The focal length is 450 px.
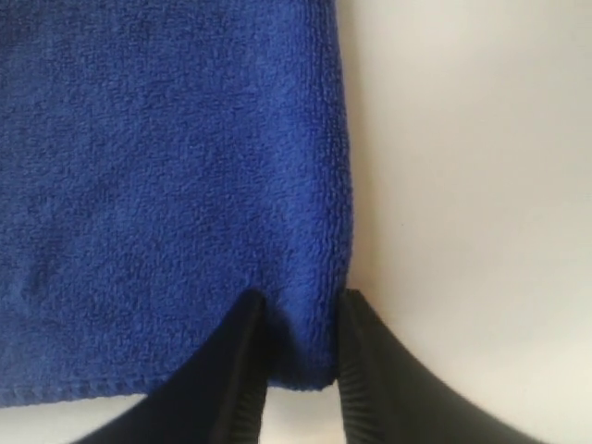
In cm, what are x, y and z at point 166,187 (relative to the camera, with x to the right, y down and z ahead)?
(-3.5, -0.4, 12.4)

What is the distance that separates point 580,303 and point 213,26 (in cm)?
12.4

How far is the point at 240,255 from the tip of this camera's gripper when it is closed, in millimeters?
24

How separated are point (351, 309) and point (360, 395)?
0.02m

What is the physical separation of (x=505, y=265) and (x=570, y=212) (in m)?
0.02

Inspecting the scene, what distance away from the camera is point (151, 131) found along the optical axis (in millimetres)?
125

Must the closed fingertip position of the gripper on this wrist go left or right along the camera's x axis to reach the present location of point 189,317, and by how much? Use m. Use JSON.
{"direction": "left", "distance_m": 0.029}

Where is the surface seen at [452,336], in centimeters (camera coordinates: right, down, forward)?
(4.2, 3.6, 12.2)

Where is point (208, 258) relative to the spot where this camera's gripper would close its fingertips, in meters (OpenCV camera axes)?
(-0.024, -0.017, 0.001)

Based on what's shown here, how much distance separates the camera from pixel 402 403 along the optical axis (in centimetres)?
6.9

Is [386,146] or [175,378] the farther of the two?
[386,146]

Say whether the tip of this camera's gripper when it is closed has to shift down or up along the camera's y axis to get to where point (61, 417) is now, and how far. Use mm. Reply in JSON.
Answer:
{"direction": "down", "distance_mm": 27}

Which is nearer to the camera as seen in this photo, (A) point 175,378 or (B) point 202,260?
(A) point 175,378

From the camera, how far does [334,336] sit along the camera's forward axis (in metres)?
0.11

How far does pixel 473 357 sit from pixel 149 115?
109 mm

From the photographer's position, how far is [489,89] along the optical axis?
12.5 centimetres

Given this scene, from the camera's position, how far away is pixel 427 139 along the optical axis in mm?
125

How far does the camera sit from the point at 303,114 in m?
0.12

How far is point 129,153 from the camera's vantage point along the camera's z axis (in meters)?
0.12

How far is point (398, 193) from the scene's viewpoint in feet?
0.41

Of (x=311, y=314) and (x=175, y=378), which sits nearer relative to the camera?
(x=175, y=378)

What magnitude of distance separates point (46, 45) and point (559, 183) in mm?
144

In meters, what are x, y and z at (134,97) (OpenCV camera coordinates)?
(-0.044, -0.029, 0.127)

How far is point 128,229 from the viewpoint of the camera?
12.3 centimetres

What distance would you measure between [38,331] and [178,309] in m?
0.04
